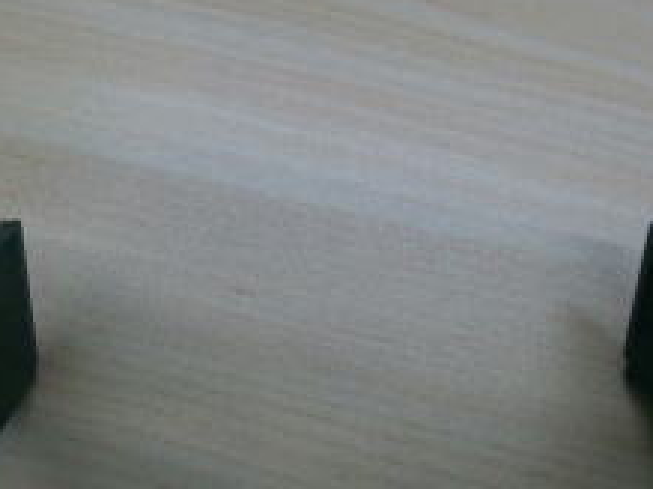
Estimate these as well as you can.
Which has the larger distance to the camera, the spot at pixel column 594, row 37 or the spot at pixel column 135, row 427? Format: JSON

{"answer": "spot at pixel column 594, row 37"}

Could you estimate how far the spot at pixel column 481, row 225 is from the camera? In inches, please. Format: JSON

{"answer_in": 4.4}

The spot at pixel column 481, row 225 and the spot at pixel column 594, row 37: distance? In inches, please. Format: JSON

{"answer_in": 2.0}

Between the spot at pixel column 568, row 245 and the spot at pixel column 135, row 427, what's the distance? In inches, please. Format: JSON

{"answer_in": 3.0}

What's the camera's distance to the spot at pixel column 568, row 245? In inches, please. Format: JSON

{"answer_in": 4.4}

Determine whether the spot at pixel column 99, row 144 is positioned at a distance of less than 3 inches from the camera. Format: JSON

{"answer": false}

what depth is the spot at pixel column 392, row 460 at
In inches, please. Format: JSON

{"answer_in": 3.8}

depth of the spot at pixel column 263, row 132
In inches, please. Format: JSON

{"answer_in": 4.6}

